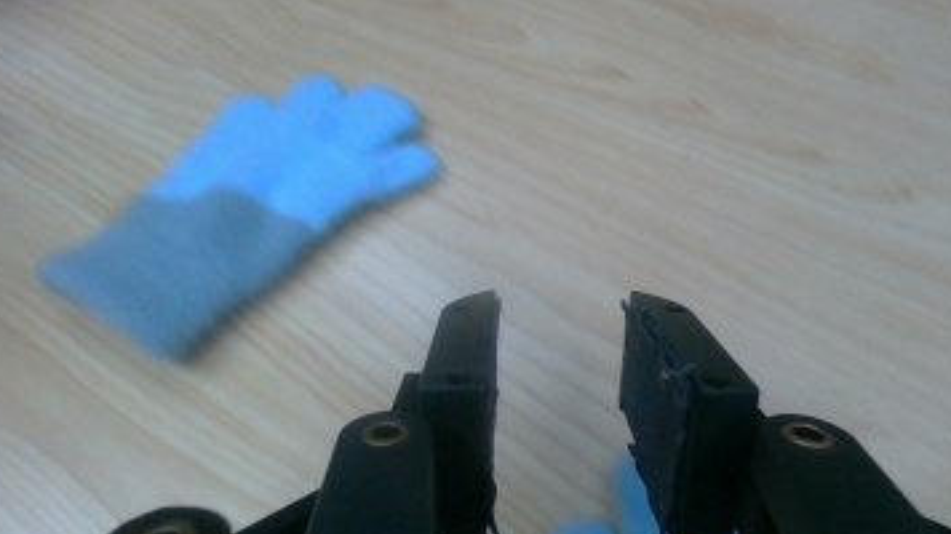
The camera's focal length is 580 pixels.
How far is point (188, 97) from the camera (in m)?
0.239
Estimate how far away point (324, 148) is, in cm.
20.9
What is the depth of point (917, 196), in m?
0.211
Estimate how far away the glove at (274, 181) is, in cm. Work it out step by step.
Real size ≈ 12.7 cm
Opposite edges: (94, 311), (395, 94)
Size in the image = √((395 - 94)² + (311 - 94)²) = 371 px
Distance = focal length × real size / size in the image = 580 × 12.7 / 371 = 19.9 cm
